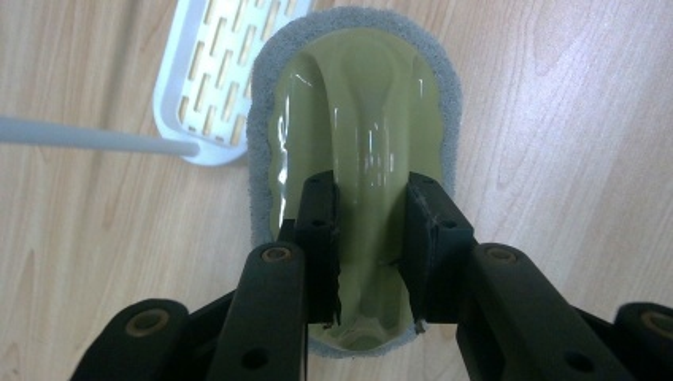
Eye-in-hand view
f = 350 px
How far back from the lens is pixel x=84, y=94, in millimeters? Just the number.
223
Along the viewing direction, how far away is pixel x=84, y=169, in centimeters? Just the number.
22.8
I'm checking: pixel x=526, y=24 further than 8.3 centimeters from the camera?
Yes
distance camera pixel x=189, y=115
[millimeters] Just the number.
196
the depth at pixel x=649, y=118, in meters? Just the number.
0.165
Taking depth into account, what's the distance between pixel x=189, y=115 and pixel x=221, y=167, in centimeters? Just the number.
3.5
